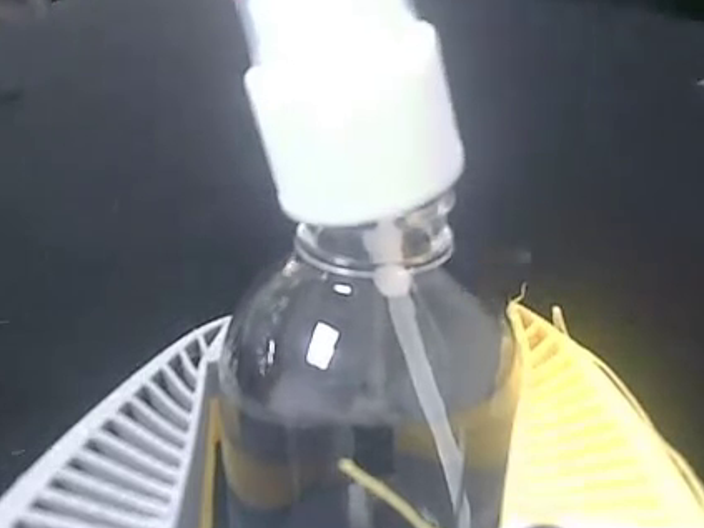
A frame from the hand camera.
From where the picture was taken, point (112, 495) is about 9.1 centimetres away.
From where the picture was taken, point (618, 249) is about 28.3 centimetres away.
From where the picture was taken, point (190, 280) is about 27.9 centimetres away.
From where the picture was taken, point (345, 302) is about 9.5 centimetres away.
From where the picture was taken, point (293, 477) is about 9.9 centimetres away.
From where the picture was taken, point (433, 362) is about 9.5 centimetres away.
